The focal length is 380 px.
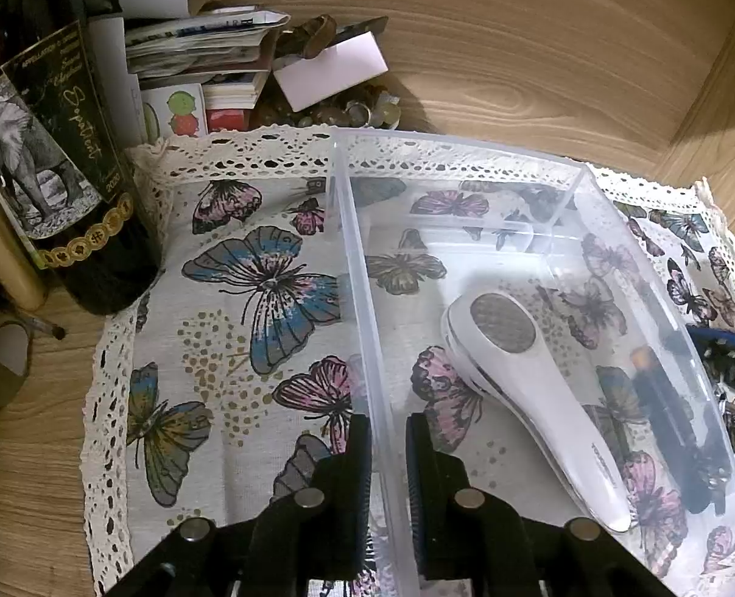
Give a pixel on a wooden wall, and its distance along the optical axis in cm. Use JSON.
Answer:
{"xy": [511, 30], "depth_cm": 26.2}

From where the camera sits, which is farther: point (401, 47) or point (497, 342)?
point (401, 47)

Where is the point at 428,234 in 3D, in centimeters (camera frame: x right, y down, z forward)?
(4.0, -4.3, 24.5)

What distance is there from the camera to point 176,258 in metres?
0.210

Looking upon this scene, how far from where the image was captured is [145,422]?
15.2 cm

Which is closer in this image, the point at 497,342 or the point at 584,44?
the point at 497,342

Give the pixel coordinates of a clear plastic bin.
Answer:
(548,225)

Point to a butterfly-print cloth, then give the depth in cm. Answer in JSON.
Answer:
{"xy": [243, 316], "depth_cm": 19.1}

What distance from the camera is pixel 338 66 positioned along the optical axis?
0.217m

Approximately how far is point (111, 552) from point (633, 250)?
308mm

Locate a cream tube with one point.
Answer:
[0,255]

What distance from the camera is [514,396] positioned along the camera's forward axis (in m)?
0.150

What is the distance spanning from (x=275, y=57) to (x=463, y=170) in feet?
0.481

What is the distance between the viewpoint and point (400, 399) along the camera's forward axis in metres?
0.175

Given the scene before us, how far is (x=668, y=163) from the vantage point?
379 mm

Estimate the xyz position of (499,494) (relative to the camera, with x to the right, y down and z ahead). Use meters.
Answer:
(0.062, 0.091, 0.150)

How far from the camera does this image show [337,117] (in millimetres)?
238

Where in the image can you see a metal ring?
[3, 365]

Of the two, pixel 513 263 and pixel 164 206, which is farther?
pixel 513 263

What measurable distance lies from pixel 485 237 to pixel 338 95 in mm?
147

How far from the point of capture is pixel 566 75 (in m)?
0.301

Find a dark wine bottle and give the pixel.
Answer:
(55, 170)

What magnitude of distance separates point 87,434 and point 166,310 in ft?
0.270
